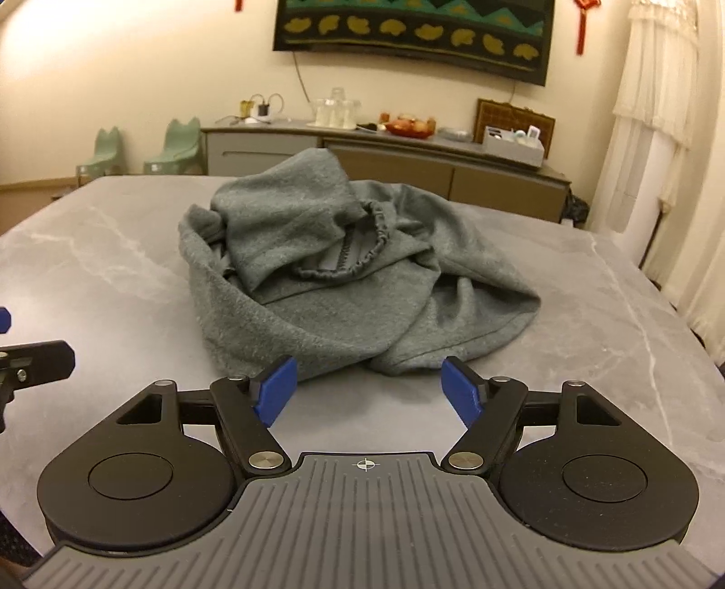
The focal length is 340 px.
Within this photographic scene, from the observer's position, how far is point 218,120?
5.679ft

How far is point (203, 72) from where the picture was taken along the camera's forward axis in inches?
60.59

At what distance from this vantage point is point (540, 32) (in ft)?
3.90

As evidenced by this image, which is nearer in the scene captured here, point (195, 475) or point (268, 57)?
point (195, 475)

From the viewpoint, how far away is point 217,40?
1421mm

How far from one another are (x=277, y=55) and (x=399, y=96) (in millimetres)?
743

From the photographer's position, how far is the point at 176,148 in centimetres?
182.4

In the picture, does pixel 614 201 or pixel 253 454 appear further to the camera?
pixel 614 201

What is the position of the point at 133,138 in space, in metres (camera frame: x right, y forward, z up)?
(-1.710, 1.782, 1.163)

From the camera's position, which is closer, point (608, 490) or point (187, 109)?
point (608, 490)

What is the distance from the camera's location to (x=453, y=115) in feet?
5.31

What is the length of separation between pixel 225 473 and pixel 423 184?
63.92 inches

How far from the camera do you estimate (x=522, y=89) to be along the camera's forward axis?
1455 mm

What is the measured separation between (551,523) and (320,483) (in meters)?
0.04

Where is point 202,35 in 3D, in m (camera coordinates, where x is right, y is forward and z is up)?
(-1.029, 1.391, 1.619)

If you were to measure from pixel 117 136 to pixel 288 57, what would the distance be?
1426mm

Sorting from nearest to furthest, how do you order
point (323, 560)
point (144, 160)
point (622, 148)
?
1. point (323, 560)
2. point (622, 148)
3. point (144, 160)

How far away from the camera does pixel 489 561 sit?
39mm

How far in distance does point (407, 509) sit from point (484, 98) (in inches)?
77.61

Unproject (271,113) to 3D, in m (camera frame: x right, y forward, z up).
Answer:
(-0.579, 1.699, 1.095)

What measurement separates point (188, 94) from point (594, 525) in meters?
2.40

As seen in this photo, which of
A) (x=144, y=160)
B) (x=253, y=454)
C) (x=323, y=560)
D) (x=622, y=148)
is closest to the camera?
(x=323, y=560)

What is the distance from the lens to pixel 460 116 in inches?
63.74
